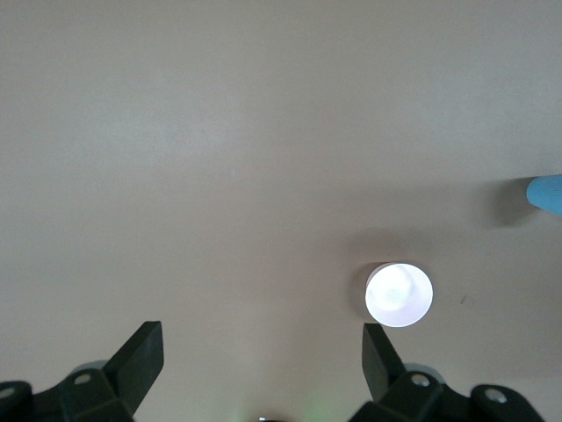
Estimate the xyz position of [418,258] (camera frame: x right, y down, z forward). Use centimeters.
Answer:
(25.2, 8.2, 63.5)

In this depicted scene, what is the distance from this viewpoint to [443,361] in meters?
0.670

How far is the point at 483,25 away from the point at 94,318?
880 millimetres

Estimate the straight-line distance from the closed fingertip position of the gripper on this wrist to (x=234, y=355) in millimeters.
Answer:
558

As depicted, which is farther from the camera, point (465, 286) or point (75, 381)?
point (465, 286)

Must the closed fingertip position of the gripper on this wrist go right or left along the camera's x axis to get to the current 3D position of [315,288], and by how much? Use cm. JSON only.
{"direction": "right", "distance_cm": 7.1}

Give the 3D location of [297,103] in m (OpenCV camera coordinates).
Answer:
(0.023, -0.193, 0.588)

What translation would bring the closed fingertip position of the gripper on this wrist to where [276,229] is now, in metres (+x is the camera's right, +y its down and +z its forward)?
(-0.004, -0.036, 0.463)

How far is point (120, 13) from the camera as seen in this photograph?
0.565 meters

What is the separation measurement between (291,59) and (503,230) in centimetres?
49.3

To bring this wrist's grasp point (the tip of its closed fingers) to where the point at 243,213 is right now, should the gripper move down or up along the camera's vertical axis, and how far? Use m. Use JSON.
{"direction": "up", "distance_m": 0.065}

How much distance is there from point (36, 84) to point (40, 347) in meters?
0.501

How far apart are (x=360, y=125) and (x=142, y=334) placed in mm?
536

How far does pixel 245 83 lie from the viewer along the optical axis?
0.583 metres

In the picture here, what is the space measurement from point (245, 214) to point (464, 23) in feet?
1.619

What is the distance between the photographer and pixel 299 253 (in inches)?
24.98

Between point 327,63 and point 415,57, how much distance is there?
0.494 ft

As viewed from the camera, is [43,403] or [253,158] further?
[253,158]

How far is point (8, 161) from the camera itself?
610 millimetres

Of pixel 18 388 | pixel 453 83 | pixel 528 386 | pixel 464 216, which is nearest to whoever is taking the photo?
pixel 18 388

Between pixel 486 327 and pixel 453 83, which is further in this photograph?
pixel 486 327

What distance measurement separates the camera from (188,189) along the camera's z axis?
2.020 ft

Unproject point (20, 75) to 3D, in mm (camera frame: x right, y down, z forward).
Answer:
(-455, -241, 584)

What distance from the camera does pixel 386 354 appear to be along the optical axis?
0.121 m

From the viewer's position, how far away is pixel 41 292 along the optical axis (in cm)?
65.2

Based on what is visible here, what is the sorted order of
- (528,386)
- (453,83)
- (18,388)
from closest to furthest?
(18,388), (453,83), (528,386)

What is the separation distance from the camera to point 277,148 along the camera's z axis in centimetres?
60.2
